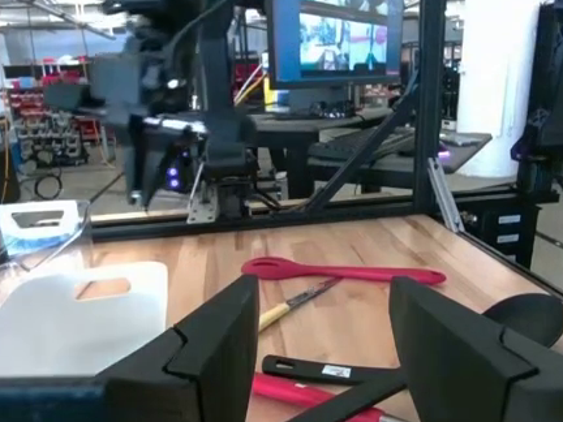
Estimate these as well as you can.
**How far away does the spot at pixel x=213, y=334 sit from the point where this was shot?
a) 0.9 in
b) 2.8 in
c) 5.2 in
d) 1.6 in**
b) 2.8 in

**Checking: how far is the spot at pixel x=72, y=154 from the spot at pixel x=296, y=384?
a) 116.3 in
b) 166.8 in**
b) 166.8 in

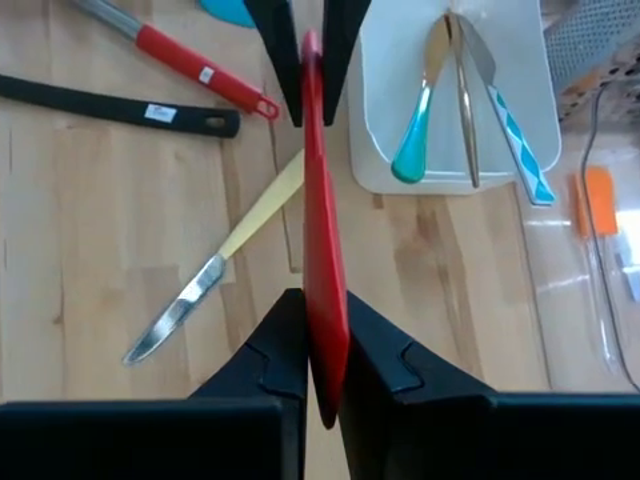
**How far away does the spot at pixel x=140, y=112 sit from the point where this was shot?
a) 6.8 in
b) 13.4 in**
b) 13.4 in

**Checking: how far is the spot at pixel x=531, y=308 from the spot at pixel x=394, y=431?
a) 14.3 in
b) 22.0 in
c) 9.3 in**
a) 14.3 in

